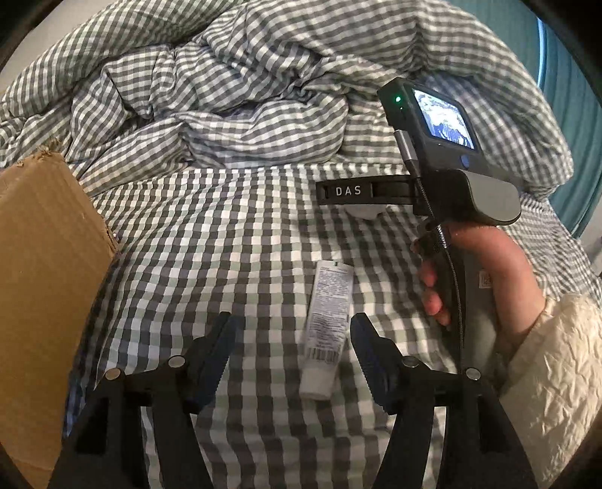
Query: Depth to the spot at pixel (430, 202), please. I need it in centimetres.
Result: 11.4 cm.
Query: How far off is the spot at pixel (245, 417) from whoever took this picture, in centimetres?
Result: 11.6 cm.
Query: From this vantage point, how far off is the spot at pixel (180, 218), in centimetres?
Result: 24.5 cm.
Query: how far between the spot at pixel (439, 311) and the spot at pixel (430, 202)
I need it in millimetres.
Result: 84 mm.
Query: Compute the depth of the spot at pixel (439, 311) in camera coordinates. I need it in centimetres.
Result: 14.5 cm.
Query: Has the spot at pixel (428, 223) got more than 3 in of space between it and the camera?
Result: Yep.
